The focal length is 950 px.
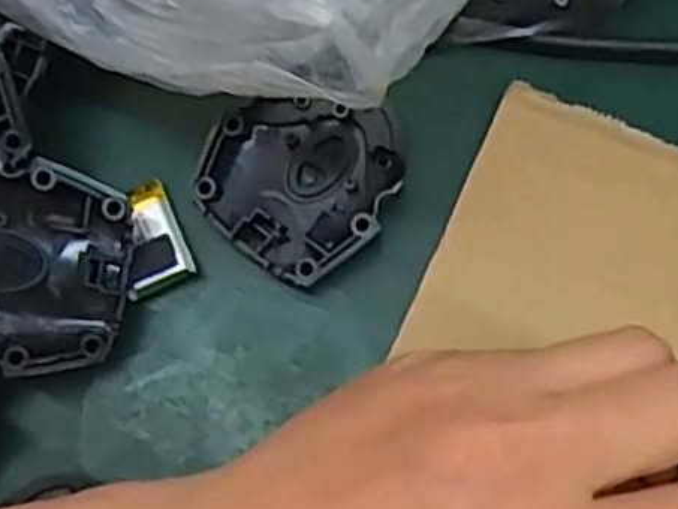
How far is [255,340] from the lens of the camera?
0.903 feet

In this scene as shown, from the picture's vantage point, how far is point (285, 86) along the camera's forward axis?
24.4 cm

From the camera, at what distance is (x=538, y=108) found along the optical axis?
0.917ft

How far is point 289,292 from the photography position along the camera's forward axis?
277 mm

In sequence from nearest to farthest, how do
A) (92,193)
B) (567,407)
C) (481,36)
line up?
(567,407) < (92,193) < (481,36)

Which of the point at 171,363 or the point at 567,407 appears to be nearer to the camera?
the point at 567,407

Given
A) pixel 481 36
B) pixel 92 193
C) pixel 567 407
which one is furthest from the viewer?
pixel 481 36

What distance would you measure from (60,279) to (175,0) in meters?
0.09

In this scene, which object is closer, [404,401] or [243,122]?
[404,401]

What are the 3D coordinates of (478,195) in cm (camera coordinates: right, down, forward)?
(4.0, -1.7, 27.4)

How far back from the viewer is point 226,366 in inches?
10.73

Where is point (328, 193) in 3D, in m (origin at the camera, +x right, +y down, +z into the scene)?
(-0.003, -0.018, 0.282)

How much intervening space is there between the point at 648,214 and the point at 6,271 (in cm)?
17.9

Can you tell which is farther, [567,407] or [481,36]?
[481,36]

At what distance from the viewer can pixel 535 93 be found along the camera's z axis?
0.28 metres

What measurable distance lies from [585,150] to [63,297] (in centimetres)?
15.4

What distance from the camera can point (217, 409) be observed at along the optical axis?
0.883 feet

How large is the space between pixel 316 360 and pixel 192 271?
0.04 metres

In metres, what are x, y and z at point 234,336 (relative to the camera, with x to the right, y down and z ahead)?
(-0.030, 0.024, 0.276)

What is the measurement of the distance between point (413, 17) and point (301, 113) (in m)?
0.09

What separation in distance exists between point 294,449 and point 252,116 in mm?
110

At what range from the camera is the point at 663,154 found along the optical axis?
0.894ft

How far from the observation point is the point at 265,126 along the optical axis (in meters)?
0.28
